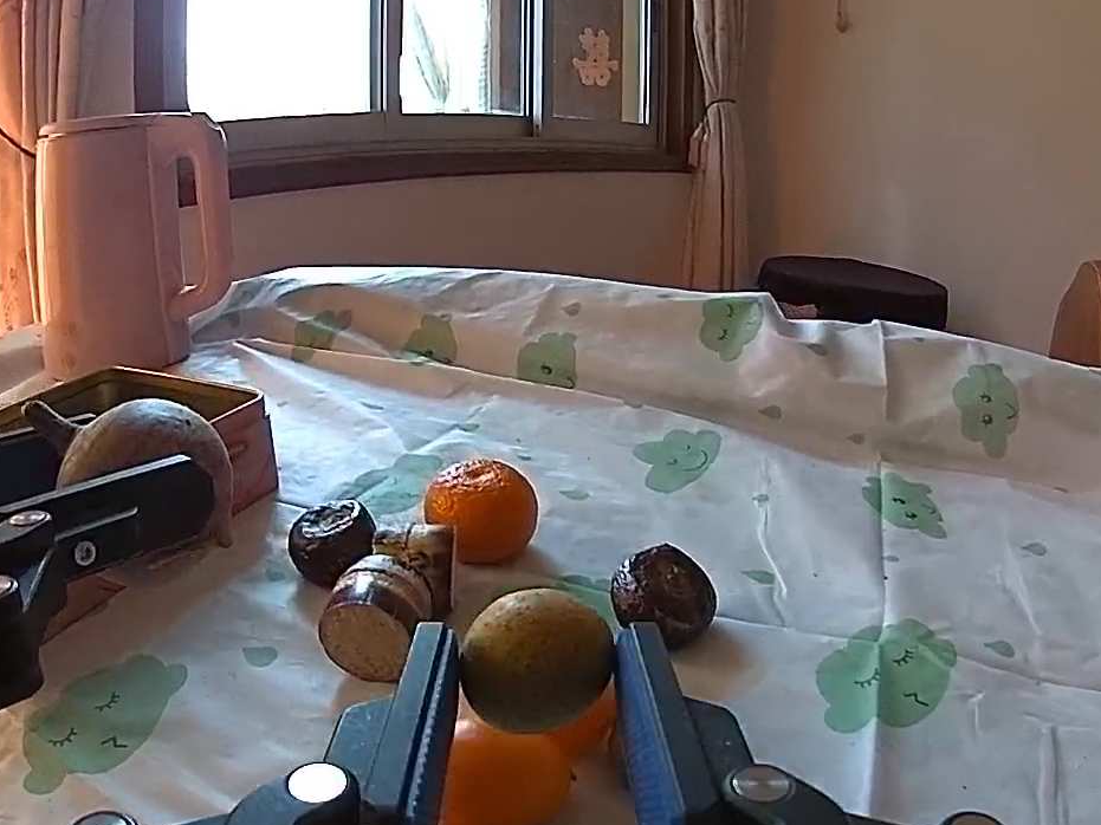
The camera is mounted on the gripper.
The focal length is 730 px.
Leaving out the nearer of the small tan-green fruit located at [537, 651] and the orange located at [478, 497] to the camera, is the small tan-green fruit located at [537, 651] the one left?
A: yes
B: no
B: no

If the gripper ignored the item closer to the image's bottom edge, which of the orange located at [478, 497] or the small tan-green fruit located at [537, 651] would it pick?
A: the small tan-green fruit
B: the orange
B: the orange

